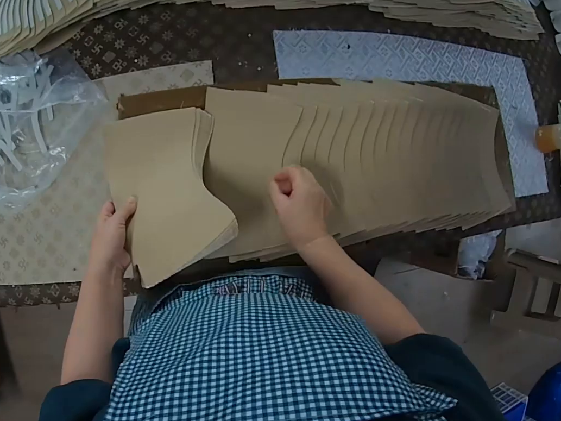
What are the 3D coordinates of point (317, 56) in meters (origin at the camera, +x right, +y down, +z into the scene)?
(0.075, -0.288, 0.578)

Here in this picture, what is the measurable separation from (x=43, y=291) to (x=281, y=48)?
0.645m

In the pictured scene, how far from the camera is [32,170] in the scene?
49.5cm

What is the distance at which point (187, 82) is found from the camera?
1.783 ft

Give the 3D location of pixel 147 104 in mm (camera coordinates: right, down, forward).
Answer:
(-227, -184, 523)

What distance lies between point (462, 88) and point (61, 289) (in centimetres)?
92.3

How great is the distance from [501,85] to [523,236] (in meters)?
1.259

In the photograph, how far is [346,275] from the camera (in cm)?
42.7

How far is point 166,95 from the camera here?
0.529 metres

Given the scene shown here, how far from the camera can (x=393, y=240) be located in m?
0.602

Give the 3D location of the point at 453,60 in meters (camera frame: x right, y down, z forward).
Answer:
(0.399, -0.333, 0.624)

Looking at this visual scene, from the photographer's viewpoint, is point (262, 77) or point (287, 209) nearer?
point (287, 209)

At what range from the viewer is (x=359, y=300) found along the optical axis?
41.9cm

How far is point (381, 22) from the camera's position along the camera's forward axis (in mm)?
598

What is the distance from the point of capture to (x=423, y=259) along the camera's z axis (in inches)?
51.47

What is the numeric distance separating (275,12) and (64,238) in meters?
0.577

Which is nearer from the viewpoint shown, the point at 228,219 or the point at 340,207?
the point at 228,219

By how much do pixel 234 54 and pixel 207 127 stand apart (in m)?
0.154

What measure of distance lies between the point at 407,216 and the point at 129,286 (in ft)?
1.688

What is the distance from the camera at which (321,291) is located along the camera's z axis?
1.514 feet
